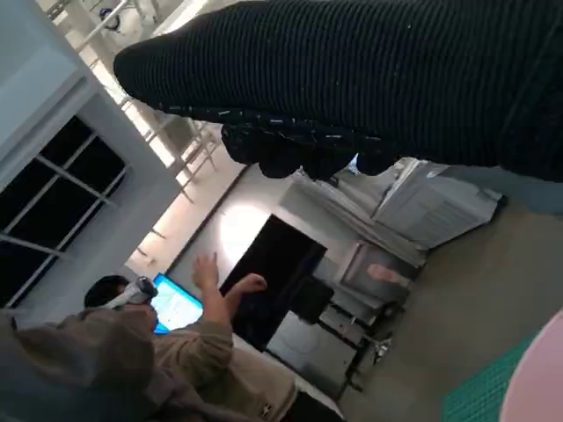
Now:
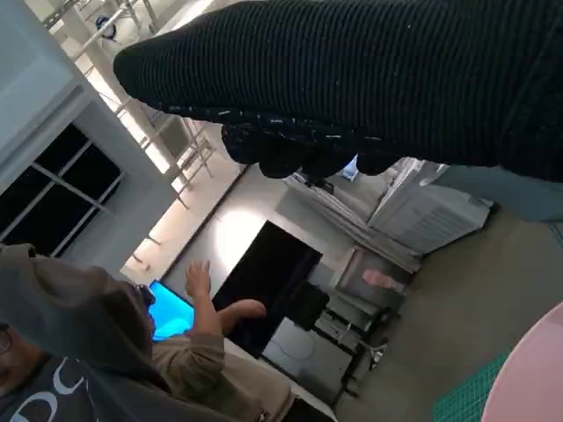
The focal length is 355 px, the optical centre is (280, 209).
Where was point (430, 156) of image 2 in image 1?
on the gripper
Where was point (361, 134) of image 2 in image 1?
on the gripper
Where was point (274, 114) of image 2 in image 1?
on the gripper
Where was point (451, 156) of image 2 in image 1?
on the gripper
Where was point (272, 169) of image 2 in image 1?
on the gripper
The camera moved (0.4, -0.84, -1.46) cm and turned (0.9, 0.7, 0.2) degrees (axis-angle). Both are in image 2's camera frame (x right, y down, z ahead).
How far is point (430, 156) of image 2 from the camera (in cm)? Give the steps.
Same point in image 1: it moves with the camera, so can't triangulate
Depth ≈ 6.3 cm
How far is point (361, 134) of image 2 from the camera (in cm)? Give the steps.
Same point in image 1: it moves with the camera, so can't triangulate
Depth ≈ 6.6 cm
